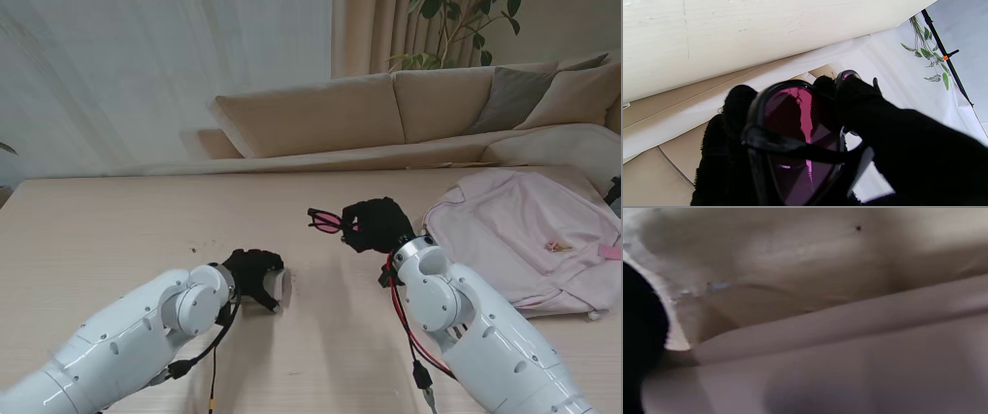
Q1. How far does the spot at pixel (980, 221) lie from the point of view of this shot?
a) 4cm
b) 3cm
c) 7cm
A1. c

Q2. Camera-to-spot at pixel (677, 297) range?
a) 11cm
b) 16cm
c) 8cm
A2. a

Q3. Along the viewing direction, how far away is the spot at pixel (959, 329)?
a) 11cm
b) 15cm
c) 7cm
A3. c

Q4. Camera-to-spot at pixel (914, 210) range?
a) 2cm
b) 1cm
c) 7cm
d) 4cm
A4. c

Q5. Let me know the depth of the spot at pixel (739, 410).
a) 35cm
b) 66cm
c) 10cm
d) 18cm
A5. c

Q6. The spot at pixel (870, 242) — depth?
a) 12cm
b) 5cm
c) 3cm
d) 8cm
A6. d

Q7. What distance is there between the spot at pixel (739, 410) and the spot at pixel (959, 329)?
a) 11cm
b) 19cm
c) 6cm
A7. c

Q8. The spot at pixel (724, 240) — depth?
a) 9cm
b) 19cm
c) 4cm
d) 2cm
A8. a

